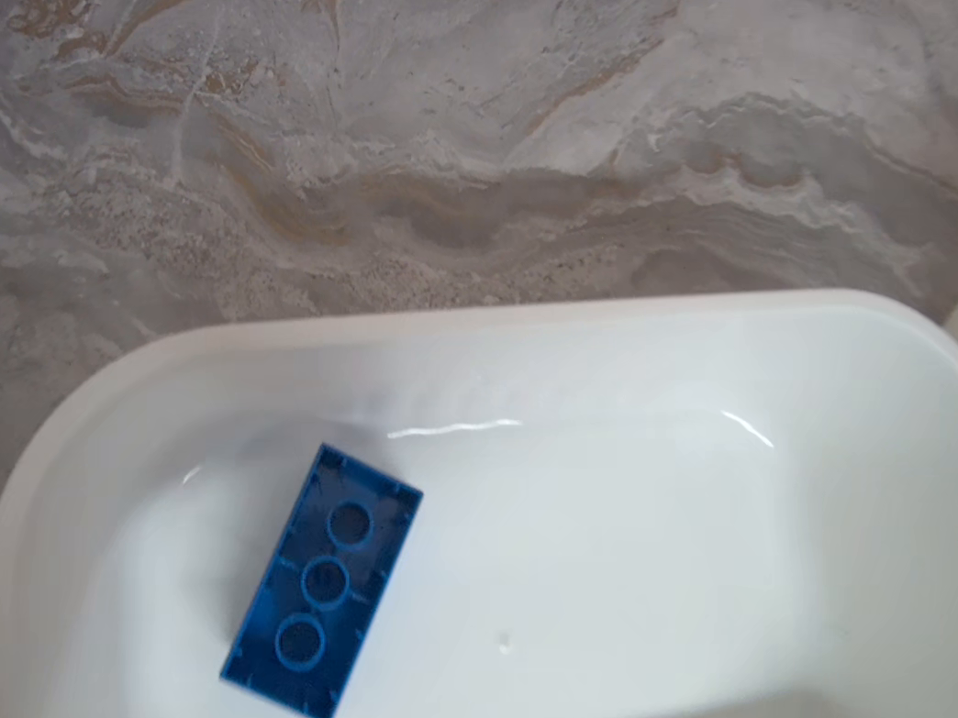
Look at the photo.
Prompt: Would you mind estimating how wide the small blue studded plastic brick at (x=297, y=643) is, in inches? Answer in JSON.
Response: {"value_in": 1.2}

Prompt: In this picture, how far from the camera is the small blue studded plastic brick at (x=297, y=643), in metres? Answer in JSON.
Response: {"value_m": 0.164}

